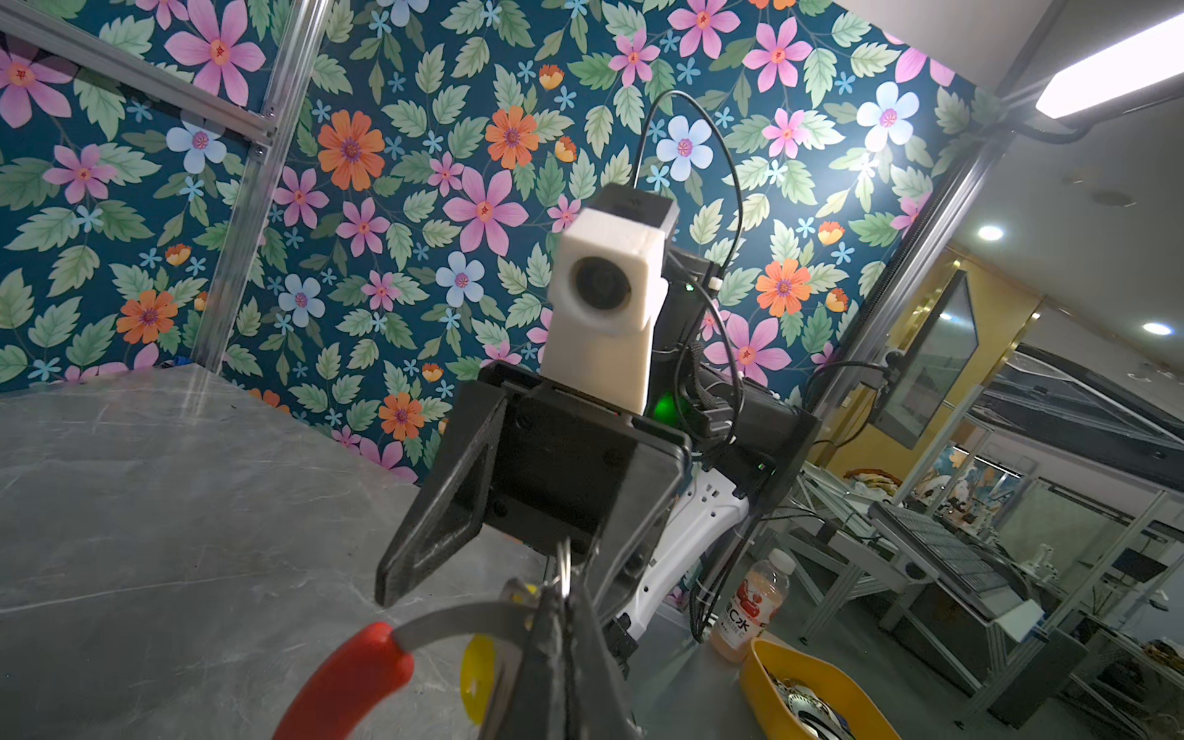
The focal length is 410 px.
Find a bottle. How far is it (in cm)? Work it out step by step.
Position in the image: (762, 592)
Opposite edges: (721, 654), (787, 553)
Apparent size = sqrt((787 - 721)**2 + (654 - 553)**2) = 121 px
Actual size ~ 19.8 cm
Depth = focal length * actual size / apparent size = 410 * 19.8 / 121 = 67.1 cm
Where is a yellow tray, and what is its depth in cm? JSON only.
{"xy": [799, 669], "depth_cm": 72.3}
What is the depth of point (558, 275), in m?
0.14
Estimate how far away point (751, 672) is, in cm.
64.9
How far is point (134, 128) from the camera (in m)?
0.53
